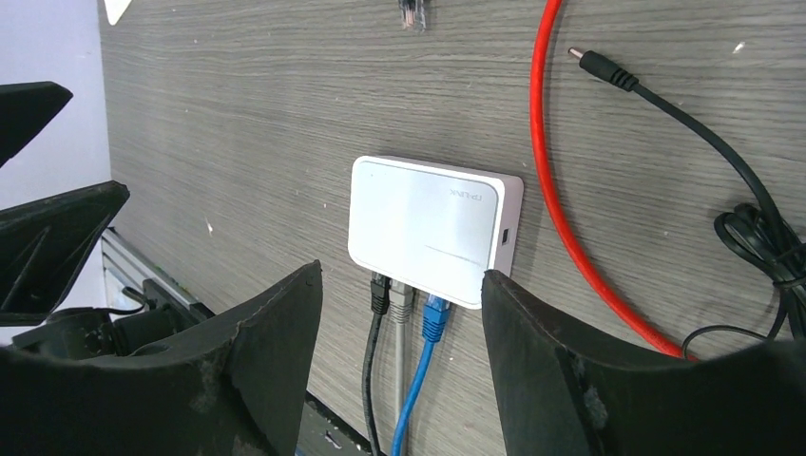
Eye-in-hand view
Please work out how wide the flat white plastic switch box is. Report lengths in cm. Leave out the unit.
7.2
please estimate depth for the blue plug at pixel (434,315)
Report lengths in cm. Leave out the unit.
23.9
Say how far the flat white plastic switch box at pixel (427,228) is from the grey plug at pixel (403,299). Report lengths in cm. Leave out the unit.
5.5
What's the depth of the grey plug at pixel (403,299) in this frame (cm)? Leave out the unit.
25.4
Between the black plug at pixel (379,293) and the flat white plastic switch box, which is at greater depth?
black plug
